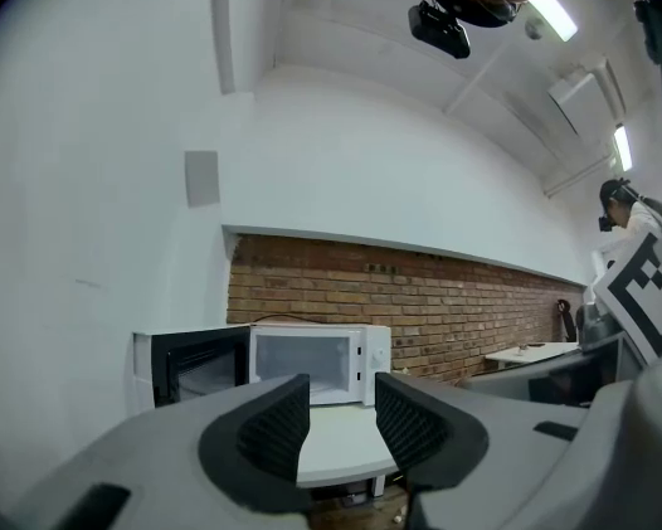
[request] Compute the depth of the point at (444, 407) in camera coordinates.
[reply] Maybe 5.6 centimeters.
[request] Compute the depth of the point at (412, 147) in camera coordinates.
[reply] Maybe 111.6 centimeters.
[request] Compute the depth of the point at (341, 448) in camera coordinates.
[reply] Maybe 30.0 centimeters.
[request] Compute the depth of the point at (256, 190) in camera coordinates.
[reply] Maybe 84.4 centimeters.
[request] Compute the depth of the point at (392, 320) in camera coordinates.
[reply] Maybe 97.5 centimeters.
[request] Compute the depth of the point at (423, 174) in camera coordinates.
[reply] Maybe 107.0 centimeters.
